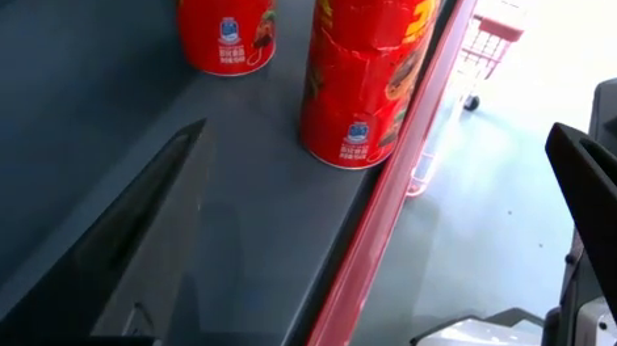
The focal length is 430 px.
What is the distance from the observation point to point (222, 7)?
9.84 inches

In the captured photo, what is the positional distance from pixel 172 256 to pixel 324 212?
16.1 centimetres

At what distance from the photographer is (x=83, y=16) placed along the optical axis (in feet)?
1.07

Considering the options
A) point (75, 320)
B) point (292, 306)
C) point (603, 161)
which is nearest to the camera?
point (75, 320)

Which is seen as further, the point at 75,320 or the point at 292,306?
the point at 292,306

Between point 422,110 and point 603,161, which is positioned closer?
point 603,161

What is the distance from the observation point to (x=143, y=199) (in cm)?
9.4

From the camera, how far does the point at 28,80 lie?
0.967 feet

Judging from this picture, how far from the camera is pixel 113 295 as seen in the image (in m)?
0.07

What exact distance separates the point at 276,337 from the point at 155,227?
14.5 centimetres

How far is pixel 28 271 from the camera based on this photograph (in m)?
0.23

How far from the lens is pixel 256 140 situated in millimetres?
278

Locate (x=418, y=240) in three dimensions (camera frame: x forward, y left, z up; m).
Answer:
(1.250, -0.321, -0.200)

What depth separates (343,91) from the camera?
0.22 metres

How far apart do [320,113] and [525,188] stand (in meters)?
1.36

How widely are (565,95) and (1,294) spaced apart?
185.2cm

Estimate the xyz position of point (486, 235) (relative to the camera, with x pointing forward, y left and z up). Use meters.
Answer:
(1.277, -0.541, -0.192)
